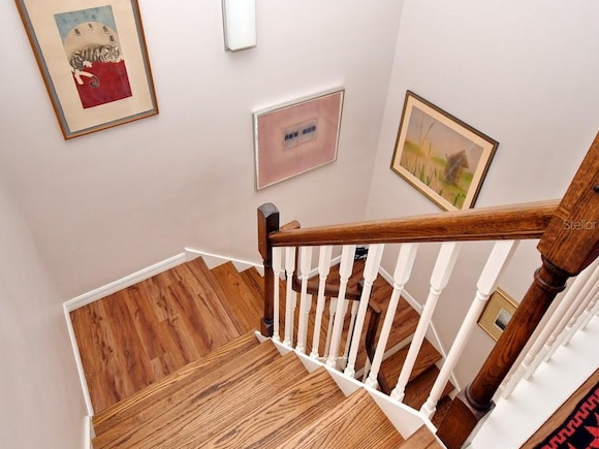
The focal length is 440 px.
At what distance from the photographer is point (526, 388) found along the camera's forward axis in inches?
44.6

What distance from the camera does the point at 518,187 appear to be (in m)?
2.91

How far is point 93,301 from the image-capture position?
10.1 ft

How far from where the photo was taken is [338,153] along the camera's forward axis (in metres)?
3.78

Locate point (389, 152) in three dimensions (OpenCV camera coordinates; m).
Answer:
(0.80, -0.64, 3.92)

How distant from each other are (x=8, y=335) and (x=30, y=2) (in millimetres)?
1441

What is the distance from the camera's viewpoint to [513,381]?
3.52 feet

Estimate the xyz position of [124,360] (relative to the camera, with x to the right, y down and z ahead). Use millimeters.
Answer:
(-1104, 860, 2769)

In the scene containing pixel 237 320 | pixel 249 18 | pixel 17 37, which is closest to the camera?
pixel 17 37

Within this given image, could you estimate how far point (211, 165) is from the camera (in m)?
3.05

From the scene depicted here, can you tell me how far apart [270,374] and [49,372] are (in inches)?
37.7

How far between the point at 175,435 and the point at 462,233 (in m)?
1.73

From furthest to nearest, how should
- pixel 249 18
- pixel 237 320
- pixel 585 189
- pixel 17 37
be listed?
pixel 237 320
pixel 249 18
pixel 17 37
pixel 585 189

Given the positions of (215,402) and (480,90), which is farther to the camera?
(480,90)

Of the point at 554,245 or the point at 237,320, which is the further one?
the point at 237,320

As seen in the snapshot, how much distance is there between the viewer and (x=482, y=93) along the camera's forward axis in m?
2.92

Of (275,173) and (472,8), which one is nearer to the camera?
(472,8)

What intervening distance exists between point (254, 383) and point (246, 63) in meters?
1.88

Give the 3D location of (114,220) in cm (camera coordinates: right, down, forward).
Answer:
(-119, -3, 282)

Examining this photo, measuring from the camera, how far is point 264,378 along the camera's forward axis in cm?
211

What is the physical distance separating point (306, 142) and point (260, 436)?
90.1 inches

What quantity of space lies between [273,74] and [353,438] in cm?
228

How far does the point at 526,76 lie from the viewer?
2.63 metres
